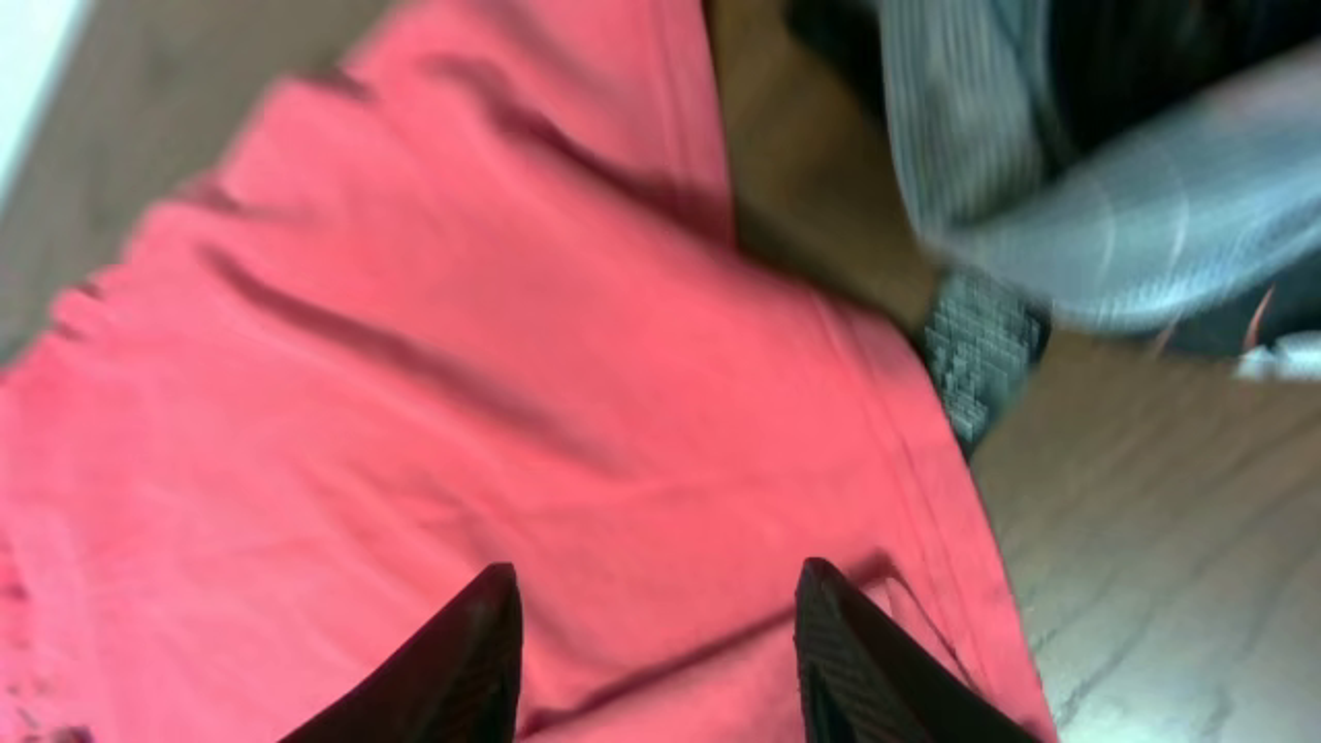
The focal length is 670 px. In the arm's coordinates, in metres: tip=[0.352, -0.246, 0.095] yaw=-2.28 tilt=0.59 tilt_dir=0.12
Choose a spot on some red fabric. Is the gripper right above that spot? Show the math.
Red fabric: at (434, 360)
Spot straight below the gripper: (823, 478)
Gap right in the image ≈ -0.147 m
Gap up in the image ≈ 0.030 m
Image right, in the arm's axes = (cos(yaw), sin(yaw)) = (cos(-2.28), sin(-2.28)) = (-0.651, -0.759)
Image up, in the arm's axes = (-sin(yaw), cos(yaw)) = (0.759, -0.651)
Move = gap right * image right + gap up * image up = -0.147 * (-0.651, -0.759) + 0.030 * (0.759, -0.651) = (0.118, 0.092) m
Goal = tip + move = (0.352, -0.246) + (0.118, 0.092) = (0.470, -0.154) m
Length of the move = sqrt(0.118^2 + 0.092^2) = 0.150 m
Lined up (within 0.02 m)? 0.150 >= 0.02, so no
